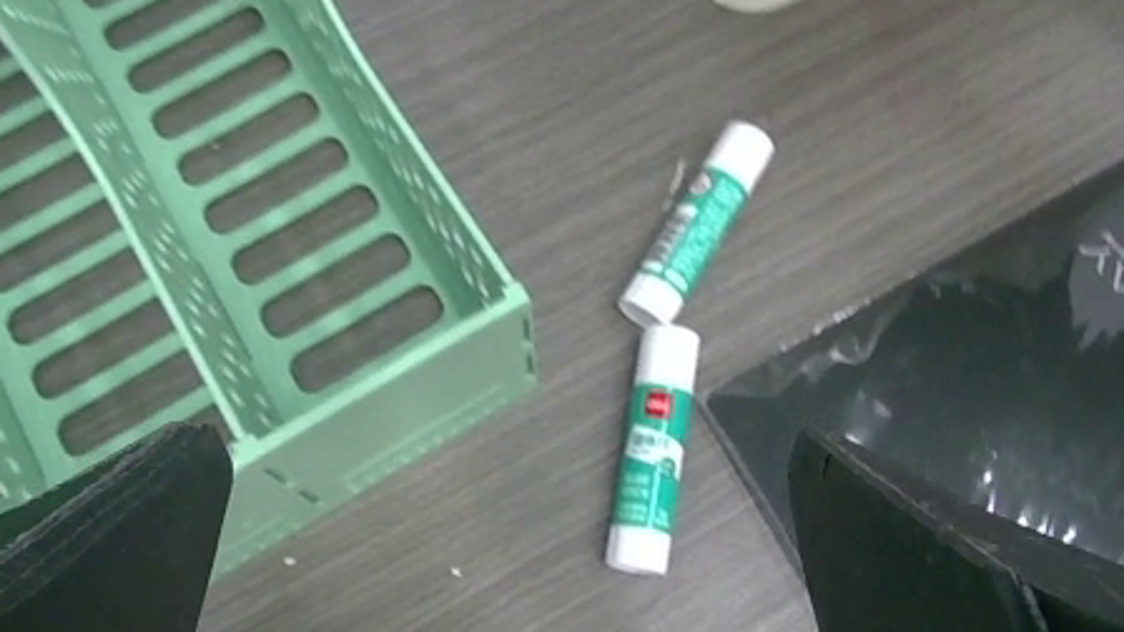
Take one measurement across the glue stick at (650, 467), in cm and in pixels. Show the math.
Real size: about 8.2 cm
Endpoints: (634, 574), (673, 326)
Apparent size = sqrt((673 - 634)^2 + (574 - 326)^2) = 251 px
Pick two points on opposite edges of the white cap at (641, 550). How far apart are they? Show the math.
Real size: about 1.9 cm
Endpoints: (608, 548), (668, 553)
Apparent size = sqrt((668 - 608)^2 + (553 - 548)^2) = 60 px
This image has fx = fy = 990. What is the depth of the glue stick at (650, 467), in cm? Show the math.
Distance from the camera = focal length * real size / apparent size = 990 * 8.2 / 251 = 32.3 cm
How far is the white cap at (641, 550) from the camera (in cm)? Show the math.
Distance from the camera = focal length * real size / apparent size = 990 * 1.9 / 60 = 31.4 cm
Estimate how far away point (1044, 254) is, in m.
0.349
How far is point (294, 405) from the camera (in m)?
0.338
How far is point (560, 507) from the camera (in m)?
0.329
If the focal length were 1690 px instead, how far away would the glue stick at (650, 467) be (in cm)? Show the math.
Distance from the camera = focal length * real size / apparent size = 1690 * 8.2 / 251 = 55.2 cm
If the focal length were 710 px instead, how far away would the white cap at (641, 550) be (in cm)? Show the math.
Distance from the camera = focal length * real size / apparent size = 710 * 1.9 / 60 = 22.5 cm
